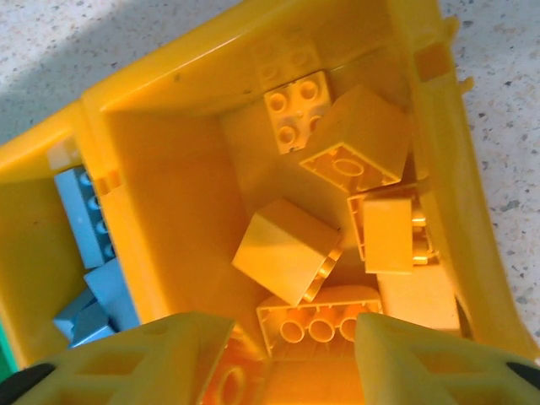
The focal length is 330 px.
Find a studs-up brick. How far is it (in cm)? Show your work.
Location: (297, 105)
Endpoints: (271, 121), (330, 104)
Size in pixels = √((330 - 271)² + (121 - 104)²) = 61 px
Actual size ≈ 2.9 cm
Depth = focal length × actual size / size in pixels = 330 × 2.9 / 61 = 15.7 cm
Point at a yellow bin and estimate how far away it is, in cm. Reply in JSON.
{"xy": [173, 138], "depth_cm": 14.8}
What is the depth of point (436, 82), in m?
0.077
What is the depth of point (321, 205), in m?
0.171
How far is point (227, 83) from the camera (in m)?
0.131
